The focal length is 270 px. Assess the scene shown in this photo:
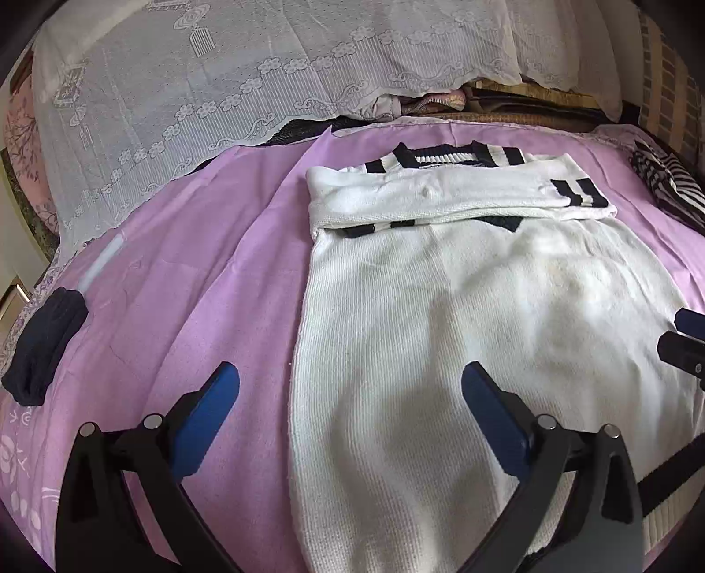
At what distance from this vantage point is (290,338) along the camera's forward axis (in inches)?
6.72

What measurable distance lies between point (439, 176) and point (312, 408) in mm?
271

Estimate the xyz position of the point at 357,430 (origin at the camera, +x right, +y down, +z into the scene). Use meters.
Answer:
(0.003, 0.066, 0.115)

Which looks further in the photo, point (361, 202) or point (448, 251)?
point (361, 202)

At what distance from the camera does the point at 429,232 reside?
217mm

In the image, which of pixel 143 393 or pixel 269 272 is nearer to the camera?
pixel 143 393

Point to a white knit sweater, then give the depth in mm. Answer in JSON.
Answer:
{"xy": [463, 318], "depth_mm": 143}

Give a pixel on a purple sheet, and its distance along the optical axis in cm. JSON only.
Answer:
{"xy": [185, 273], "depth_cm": 24.1}

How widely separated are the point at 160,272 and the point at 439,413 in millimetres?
291

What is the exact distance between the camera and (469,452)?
0.308 ft

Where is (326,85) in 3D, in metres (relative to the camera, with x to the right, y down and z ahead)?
(-0.053, -0.460, 0.483)

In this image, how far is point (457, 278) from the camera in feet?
0.559

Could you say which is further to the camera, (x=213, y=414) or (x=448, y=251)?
(x=448, y=251)

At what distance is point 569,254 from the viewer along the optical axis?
163 millimetres

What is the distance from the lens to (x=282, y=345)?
0.168 metres

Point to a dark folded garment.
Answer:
(42, 347)

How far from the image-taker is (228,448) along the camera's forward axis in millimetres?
122

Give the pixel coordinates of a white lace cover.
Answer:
(264, 66)

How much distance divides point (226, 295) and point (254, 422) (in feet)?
0.370

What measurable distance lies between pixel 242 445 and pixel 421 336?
118 mm

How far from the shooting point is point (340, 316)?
0.567 feet
